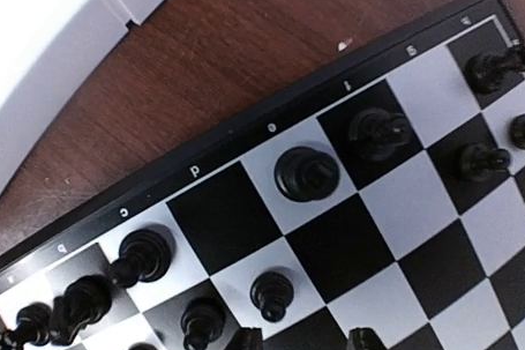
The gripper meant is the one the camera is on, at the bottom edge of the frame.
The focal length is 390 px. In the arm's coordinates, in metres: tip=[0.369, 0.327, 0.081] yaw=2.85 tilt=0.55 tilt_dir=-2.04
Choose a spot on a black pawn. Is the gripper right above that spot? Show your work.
Black pawn: at (272, 293)
Where the gripper would land: (292, 304)
Offset right in the picture: about -0.007 m
Offset up in the picture: about 0.005 m
Picture right, in the arm's axes = (cos(yaw), sin(yaw)) = (cos(2.85), sin(2.85)) = (-0.958, 0.287)
Picture up, in the arm's axes = (-sin(yaw), cos(yaw)) = (-0.287, -0.958)
Move = offset right * picture right + offset up * picture up = -0.007 * (-0.958, 0.287) + 0.005 * (-0.287, -0.958) = (0.005, -0.007) m
Target = tip + move = (0.369, 0.327) + (0.005, -0.007) = (0.374, 0.320) m
Length of the move = sqrt(0.005^2 + (-0.007)^2) = 0.009 m
Lined up (within 0.02 m)? 0.009 < 0.02, so yes
